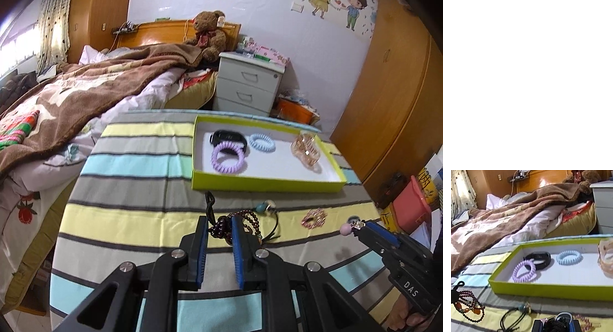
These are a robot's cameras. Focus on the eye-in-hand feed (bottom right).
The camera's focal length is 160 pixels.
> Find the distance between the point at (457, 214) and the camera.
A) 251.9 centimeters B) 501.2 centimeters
A) 251.9 centimeters
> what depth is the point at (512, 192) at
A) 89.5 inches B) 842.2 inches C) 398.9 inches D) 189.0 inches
A) 89.5 inches
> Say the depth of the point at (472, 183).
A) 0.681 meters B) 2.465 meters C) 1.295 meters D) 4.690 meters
B) 2.465 meters
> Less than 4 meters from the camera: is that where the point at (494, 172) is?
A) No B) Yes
B) Yes
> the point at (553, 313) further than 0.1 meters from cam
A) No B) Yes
B) Yes
